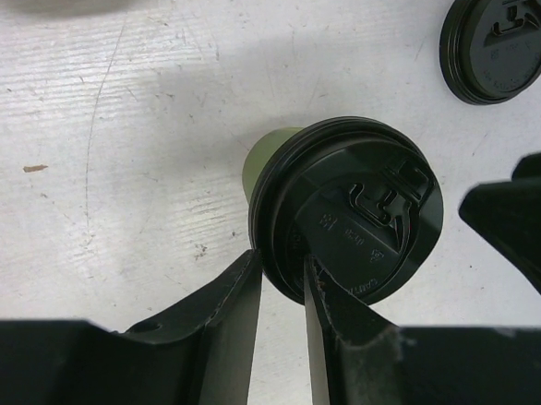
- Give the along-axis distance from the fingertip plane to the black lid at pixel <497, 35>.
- Looks like 19 centimetres.
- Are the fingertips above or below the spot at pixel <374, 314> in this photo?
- The fingertips appear above the spot at pixel <374, 314> in the photo.
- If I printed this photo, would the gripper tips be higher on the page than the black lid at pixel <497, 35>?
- No.
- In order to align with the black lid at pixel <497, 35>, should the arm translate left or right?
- My answer: right.
